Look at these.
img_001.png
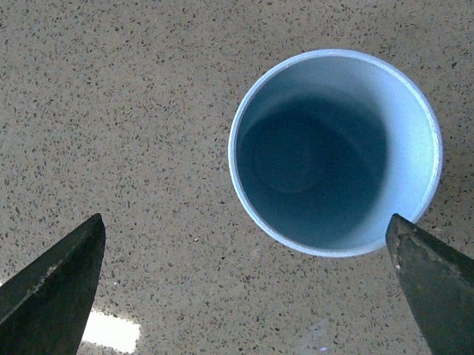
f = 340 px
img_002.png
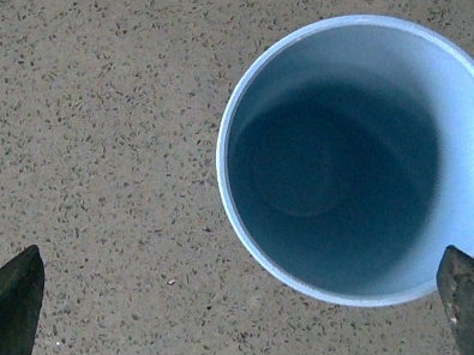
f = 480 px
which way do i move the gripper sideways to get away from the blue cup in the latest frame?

Left.

